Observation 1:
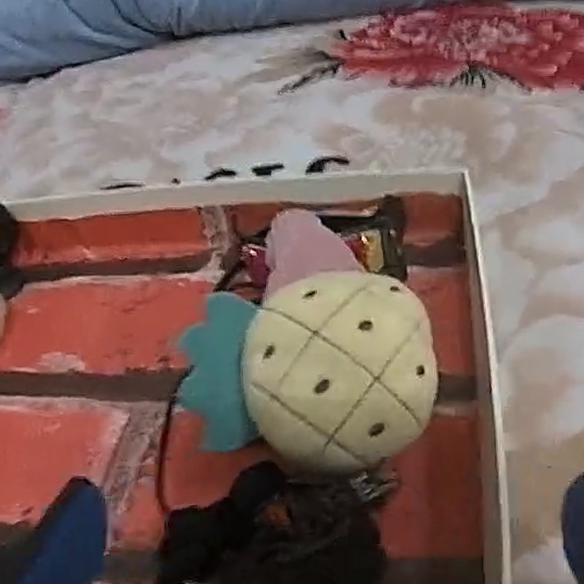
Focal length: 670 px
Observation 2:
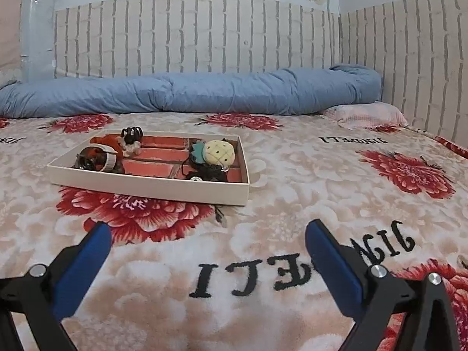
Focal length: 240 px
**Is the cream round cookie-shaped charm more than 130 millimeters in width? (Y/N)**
N

